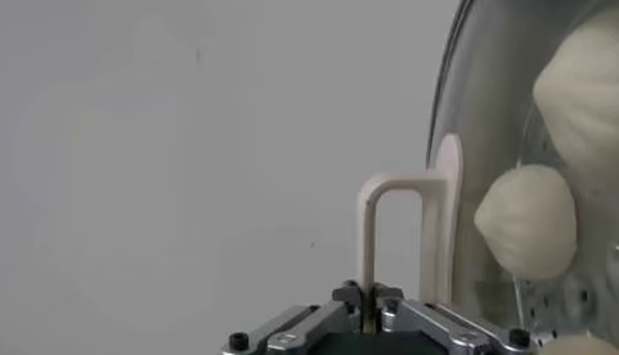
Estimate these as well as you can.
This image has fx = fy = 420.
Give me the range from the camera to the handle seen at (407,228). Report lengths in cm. 51.9 centimetres
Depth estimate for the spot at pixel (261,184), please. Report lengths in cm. 51.9 centimetres
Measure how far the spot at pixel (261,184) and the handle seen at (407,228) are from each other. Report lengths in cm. 18.7 centimetres
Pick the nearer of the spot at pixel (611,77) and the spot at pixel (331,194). the spot at pixel (611,77)
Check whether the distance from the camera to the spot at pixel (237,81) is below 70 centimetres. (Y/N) Y
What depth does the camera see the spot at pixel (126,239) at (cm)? 53.4 centimetres
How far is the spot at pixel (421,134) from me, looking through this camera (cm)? 50.3 centimetres
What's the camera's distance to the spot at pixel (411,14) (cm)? 48.7 centimetres
